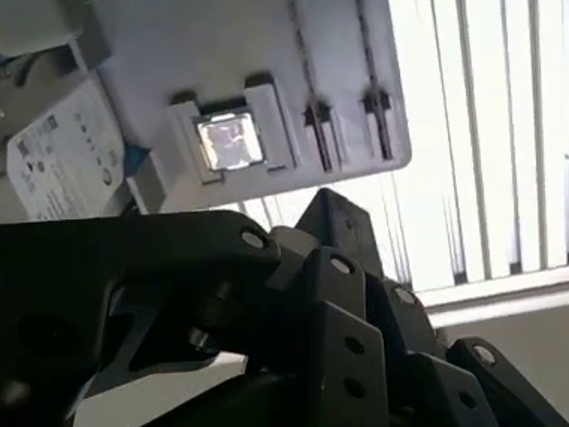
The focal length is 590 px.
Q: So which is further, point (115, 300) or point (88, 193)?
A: Point (88, 193) is the farther one.
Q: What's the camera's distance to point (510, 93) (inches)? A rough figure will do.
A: It's 14 in away.
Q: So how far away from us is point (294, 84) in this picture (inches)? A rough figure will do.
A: Approximately 14 in.
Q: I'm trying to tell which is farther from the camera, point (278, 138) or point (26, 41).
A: Point (278, 138).
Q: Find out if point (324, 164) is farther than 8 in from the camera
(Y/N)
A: Y
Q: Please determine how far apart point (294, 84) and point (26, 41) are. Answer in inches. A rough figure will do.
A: 7 in or so.
